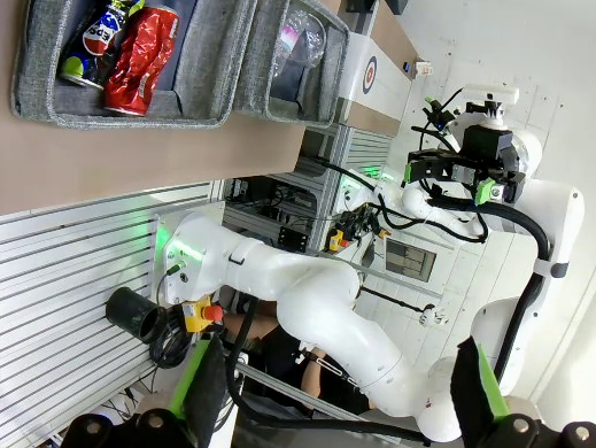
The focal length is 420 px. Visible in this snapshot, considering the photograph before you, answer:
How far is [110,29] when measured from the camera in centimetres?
35.3

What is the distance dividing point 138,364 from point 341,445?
9.522 ft

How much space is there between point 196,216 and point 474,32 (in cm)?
296.8

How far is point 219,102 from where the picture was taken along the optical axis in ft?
1.770

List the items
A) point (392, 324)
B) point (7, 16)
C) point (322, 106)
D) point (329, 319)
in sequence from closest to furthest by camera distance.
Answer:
point (7, 16)
point (329, 319)
point (322, 106)
point (392, 324)

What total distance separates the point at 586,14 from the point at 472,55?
1043 millimetres

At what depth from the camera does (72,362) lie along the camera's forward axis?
69.1 cm

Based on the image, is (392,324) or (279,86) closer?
(279,86)

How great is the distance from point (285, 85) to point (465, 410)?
768 millimetres

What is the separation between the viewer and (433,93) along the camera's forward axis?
3.122m

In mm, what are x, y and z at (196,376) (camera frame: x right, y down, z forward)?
(-31, 45, 116)

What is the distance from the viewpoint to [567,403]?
2.409 metres

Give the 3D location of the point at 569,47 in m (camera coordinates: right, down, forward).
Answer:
(2.070, -1.406, 2.541)

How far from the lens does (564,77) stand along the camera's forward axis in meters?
2.620

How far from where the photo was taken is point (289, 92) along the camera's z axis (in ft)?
2.720

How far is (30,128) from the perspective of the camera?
1.165ft

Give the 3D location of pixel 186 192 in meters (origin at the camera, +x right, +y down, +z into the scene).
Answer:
(-0.241, -0.069, 0.878)

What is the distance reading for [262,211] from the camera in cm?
220.0

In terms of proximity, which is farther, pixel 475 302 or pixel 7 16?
pixel 475 302

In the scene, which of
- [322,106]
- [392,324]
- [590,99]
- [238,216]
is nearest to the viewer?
[322,106]

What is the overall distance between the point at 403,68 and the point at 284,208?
1.121 metres

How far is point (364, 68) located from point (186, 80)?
1343 millimetres

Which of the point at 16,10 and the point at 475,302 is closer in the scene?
the point at 16,10
